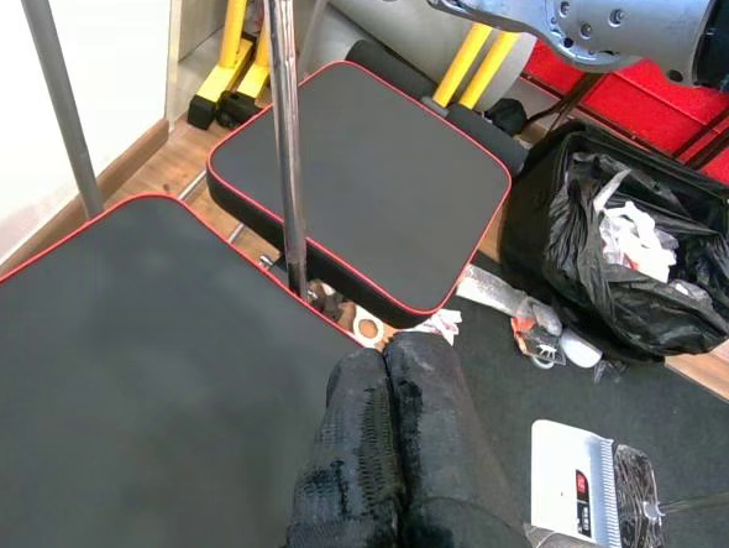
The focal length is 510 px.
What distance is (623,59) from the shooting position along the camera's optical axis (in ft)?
0.713

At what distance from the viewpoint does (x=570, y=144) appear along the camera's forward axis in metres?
1.153

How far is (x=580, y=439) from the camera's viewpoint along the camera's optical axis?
3.262 feet

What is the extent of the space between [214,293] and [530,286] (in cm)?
89.9

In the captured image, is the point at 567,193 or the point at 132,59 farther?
the point at 567,193

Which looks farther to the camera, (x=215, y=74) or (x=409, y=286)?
(x=215, y=74)

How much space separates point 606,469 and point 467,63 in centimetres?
89.0

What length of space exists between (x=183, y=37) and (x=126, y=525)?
1.204 meters

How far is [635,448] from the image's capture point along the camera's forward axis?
107.0 centimetres

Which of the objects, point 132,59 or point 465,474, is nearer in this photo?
point 465,474

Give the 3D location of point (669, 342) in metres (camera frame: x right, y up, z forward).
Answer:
(0.662, -0.147, 1.091)

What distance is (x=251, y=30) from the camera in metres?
1.267

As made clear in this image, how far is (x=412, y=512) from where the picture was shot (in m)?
0.061

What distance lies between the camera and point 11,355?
0.311 meters

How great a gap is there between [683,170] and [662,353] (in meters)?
0.445

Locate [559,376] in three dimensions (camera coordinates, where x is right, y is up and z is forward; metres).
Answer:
(0.425, -0.223, 1.095)

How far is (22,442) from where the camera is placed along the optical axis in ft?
0.952

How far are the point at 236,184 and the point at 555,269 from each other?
72.8cm

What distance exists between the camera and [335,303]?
0.935m

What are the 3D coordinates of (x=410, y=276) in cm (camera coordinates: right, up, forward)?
(4.6, -0.2, 49.7)

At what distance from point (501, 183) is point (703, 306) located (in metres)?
0.704

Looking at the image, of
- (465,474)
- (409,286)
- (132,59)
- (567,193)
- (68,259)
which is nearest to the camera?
(465,474)

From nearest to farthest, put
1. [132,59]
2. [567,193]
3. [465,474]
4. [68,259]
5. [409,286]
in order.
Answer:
[465,474] → [68,259] → [409,286] → [132,59] → [567,193]
